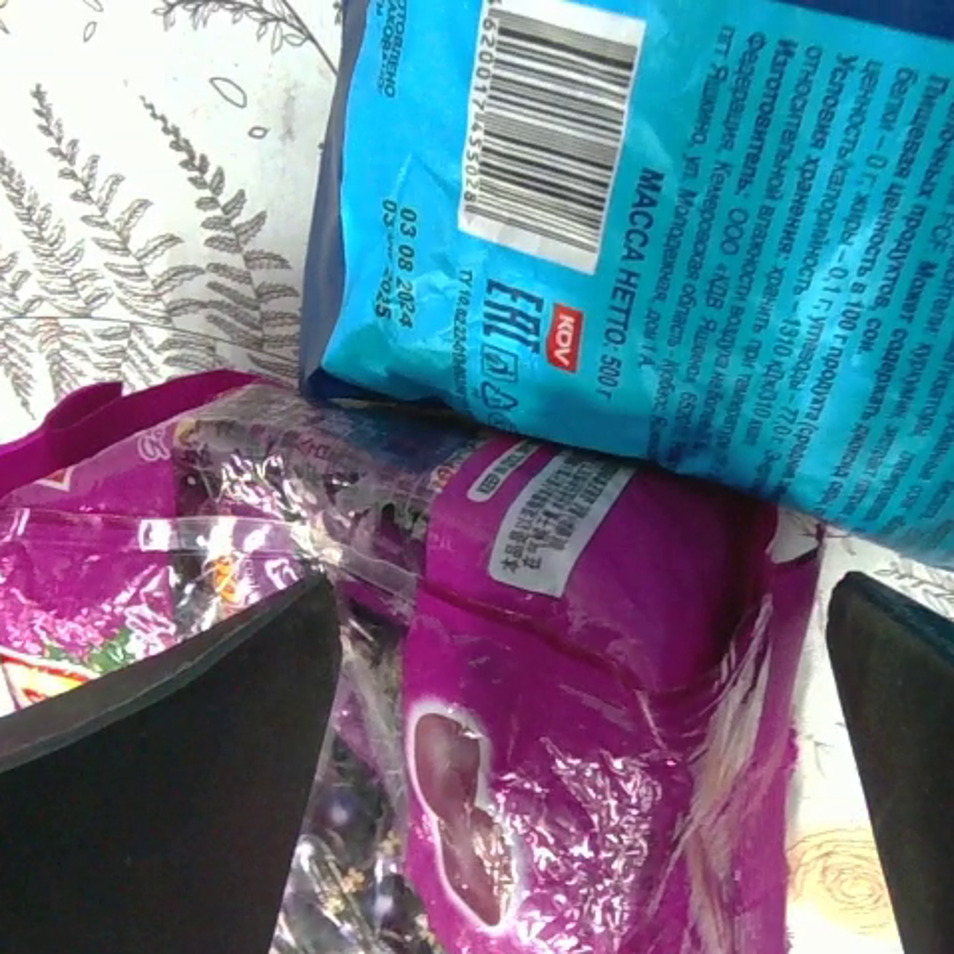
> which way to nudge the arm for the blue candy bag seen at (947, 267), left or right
Right.
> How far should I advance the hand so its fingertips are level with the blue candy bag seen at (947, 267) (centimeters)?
0.7 cm.
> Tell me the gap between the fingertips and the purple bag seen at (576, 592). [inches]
1.1 in.
